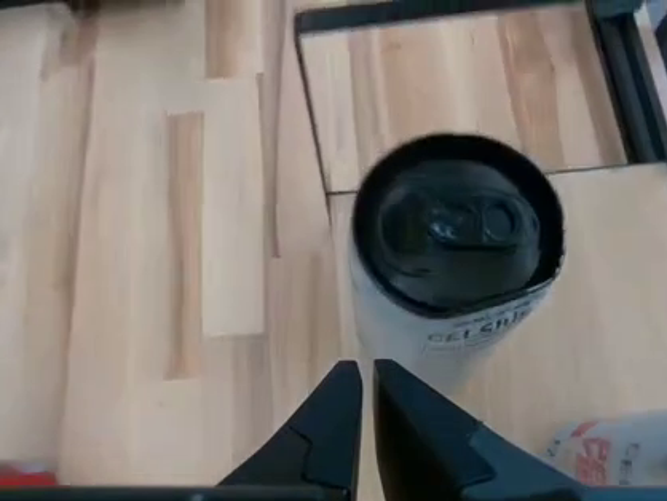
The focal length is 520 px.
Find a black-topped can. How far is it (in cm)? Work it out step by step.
Position in the image: (458, 213)
Edge pixels: (367, 173), (515, 322)
Apparent size = sqrt((515 - 367)^2 + (322 - 173)^2) = 210 px
Actual size ≈ 5.6 cm
Distance = focal length * actual size / apparent size = 520 * 5.6 / 210 = 13.9 cm
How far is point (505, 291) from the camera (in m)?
0.13
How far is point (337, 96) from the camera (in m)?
0.39
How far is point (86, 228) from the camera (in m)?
0.38
